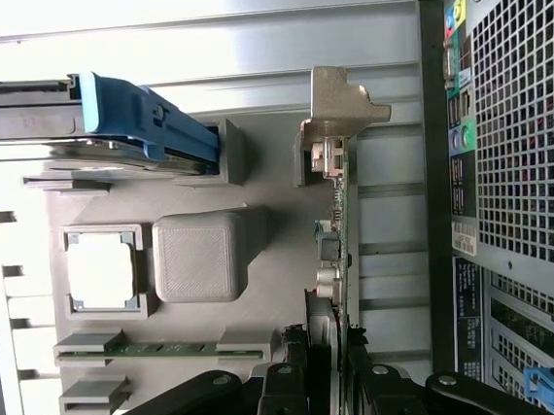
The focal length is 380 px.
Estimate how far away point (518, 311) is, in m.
0.21
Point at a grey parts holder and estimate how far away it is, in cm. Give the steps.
Pixel: (203, 251)
Edge pixels: (208, 211), (212, 302)
Size in pixels = √((212 − 208)² + (302 − 211)²) = 91 px
Real size ≈ 3.0 cm
Distance from the camera = focal length × real size / size in pixels = 380 × 3.0 / 91 = 12.5 cm
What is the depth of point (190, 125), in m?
0.17
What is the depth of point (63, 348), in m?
0.25
